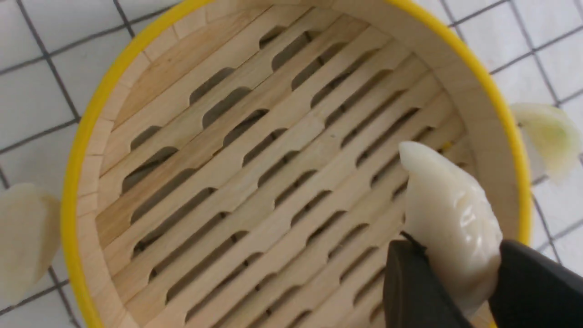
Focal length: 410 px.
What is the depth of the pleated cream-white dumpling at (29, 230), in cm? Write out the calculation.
Actual size ≈ 6.1 cm
Edges: (29, 183), (29, 289)
Size in pixels = 289 - 183 = 106 px
Distance from the camera = focal length * actual size / size in pixels = 410 * 6.1 / 106 = 23.6 cm
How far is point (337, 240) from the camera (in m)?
0.249
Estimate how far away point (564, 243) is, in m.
0.310
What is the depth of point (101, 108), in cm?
19.9
